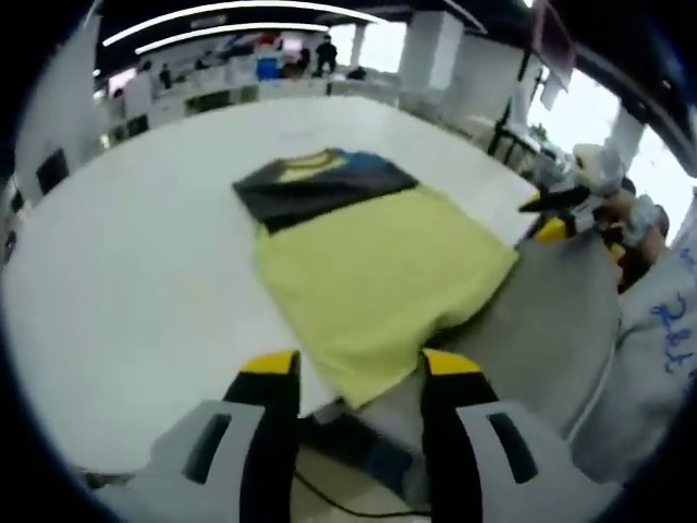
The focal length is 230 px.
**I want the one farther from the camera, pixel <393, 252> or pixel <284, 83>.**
Farther: pixel <284, 83>

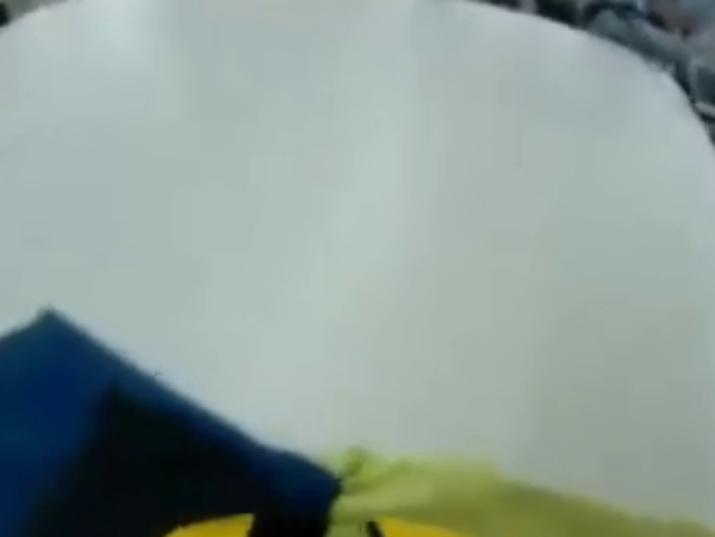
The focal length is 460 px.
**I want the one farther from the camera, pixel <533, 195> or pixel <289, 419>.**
Farther: pixel <533, 195>

